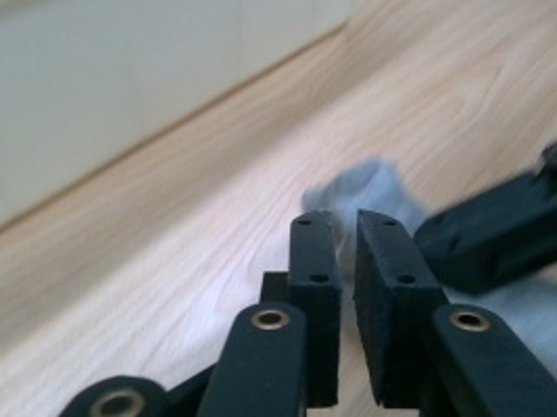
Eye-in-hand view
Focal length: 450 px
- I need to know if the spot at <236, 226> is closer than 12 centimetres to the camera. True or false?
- false
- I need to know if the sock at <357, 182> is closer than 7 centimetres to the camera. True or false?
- false
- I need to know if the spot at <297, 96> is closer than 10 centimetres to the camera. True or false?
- false
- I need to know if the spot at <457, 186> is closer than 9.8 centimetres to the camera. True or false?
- false
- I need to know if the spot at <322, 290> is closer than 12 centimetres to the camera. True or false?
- true
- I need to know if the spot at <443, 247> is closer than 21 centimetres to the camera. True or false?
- true
